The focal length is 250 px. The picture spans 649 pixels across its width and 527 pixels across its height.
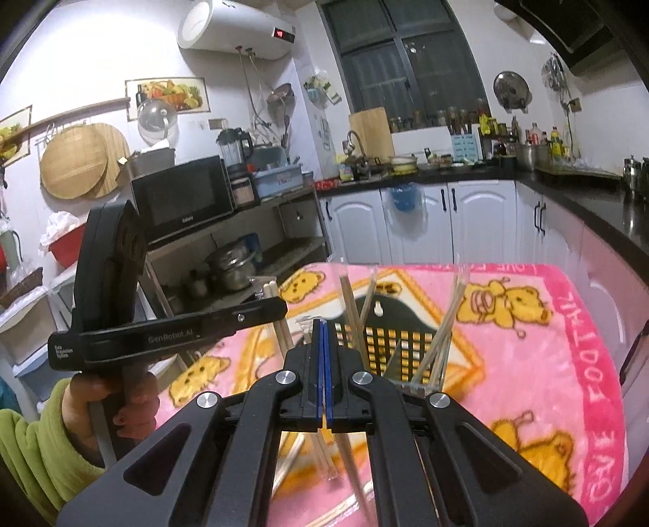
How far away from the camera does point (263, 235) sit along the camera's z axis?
1.738m

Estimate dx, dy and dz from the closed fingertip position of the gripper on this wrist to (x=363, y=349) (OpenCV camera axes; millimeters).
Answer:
(48, 63, 154)

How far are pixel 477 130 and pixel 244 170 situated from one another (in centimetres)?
161.3

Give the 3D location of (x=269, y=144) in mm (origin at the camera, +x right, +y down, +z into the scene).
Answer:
(-348, -810, 1497)

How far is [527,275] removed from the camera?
45.5 cm

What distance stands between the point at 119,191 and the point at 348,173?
164.0cm

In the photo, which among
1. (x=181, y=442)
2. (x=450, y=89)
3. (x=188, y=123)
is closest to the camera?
(x=181, y=442)

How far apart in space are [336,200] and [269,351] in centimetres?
129.6

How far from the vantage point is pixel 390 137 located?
67.21 inches

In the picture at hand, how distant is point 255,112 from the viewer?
157.6 cm

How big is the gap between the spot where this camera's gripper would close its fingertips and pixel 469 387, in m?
0.286

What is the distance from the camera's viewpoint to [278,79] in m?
1.602

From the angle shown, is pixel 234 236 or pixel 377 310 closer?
pixel 377 310

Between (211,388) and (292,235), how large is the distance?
1558 millimetres

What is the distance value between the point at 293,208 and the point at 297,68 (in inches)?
47.43

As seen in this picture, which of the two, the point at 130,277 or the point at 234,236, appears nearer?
the point at 130,277

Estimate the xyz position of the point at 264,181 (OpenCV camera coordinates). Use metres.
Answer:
(-0.324, -0.478, 1.313)

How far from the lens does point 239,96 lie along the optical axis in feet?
4.699

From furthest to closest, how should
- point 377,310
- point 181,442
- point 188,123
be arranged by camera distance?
point 188,123, point 377,310, point 181,442

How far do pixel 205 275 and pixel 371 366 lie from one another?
109.5 centimetres

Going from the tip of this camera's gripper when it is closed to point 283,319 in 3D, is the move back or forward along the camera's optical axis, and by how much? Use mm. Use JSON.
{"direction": "forward", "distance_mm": 59}

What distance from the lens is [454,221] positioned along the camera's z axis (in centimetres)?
127.4

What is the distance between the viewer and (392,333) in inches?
11.12

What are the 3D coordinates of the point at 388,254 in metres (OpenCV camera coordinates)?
(0.435, -0.076, 1.589)

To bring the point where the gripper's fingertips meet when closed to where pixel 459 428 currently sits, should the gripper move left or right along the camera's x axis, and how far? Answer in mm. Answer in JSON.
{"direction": "right", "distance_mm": 40}

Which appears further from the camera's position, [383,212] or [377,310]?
[383,212]

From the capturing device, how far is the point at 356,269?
0.743 meters
